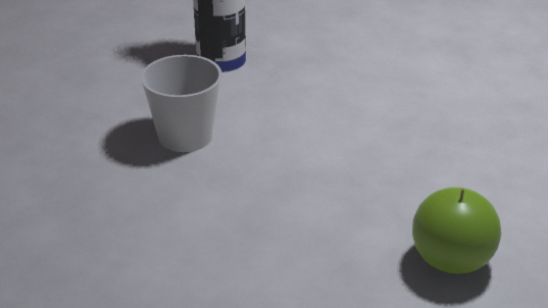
The point at (156,101) and the cup @ (183,112) sit about 3 cm from each other.
Measured from the camera, the cup @ (183,112) is 86 cm away.
Between the point at (444,248) and the point at (315,108), the more distant from the lens is the point at (315,108).
From the lens, the point at (199,87) is about 92 cm away.
From the lens, the point at (448,206) is about 72 cm away.
The point at (78,248) lies at a distance from the point at (199,87) of about 23 cm.
The real-world distance between the point at (315,108) and the point at (177,125) is approximately 17 cm.
